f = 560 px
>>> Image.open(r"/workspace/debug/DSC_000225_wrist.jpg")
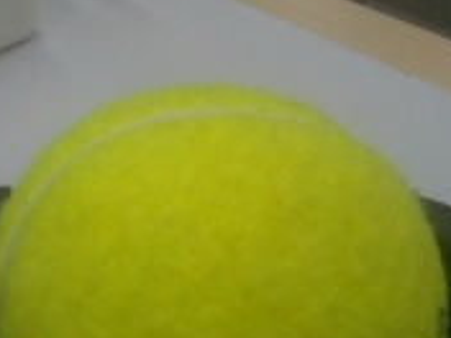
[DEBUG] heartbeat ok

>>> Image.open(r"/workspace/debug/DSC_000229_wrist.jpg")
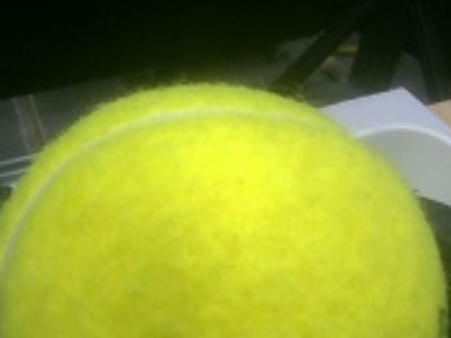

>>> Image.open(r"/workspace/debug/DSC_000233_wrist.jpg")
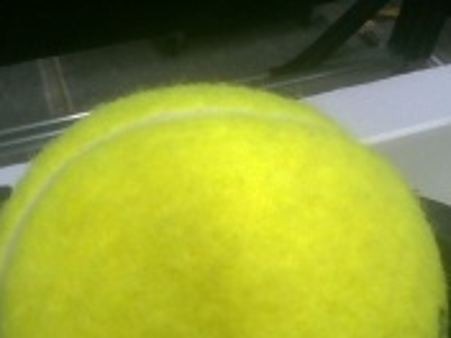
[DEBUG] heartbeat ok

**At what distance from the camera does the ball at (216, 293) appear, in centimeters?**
6.9 centimeters.

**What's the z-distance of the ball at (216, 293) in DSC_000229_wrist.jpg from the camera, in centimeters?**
6.8 centimeters.

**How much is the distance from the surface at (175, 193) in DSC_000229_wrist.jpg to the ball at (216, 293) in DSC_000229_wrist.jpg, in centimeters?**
1.3 centimeters.

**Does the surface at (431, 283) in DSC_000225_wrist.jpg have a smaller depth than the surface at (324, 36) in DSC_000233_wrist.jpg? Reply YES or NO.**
YES.

